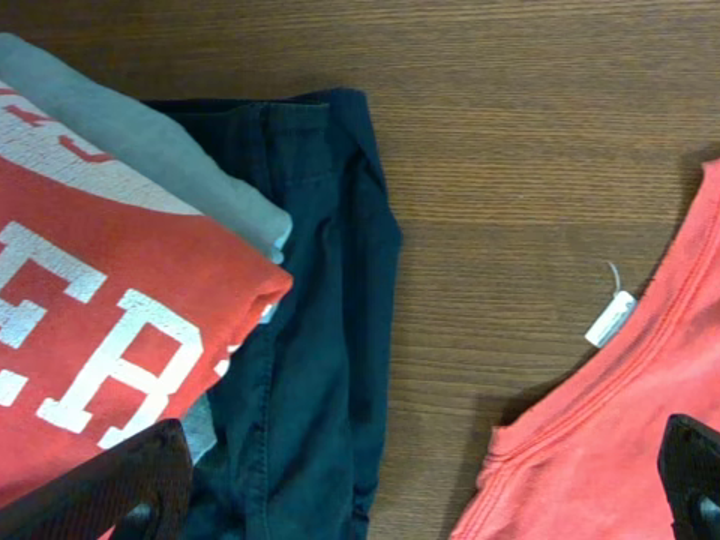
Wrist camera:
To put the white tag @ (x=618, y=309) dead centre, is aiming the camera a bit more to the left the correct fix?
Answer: No.
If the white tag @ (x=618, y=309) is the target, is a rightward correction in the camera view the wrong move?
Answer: No.
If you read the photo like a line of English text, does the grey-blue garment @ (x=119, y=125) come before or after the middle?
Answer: Before.
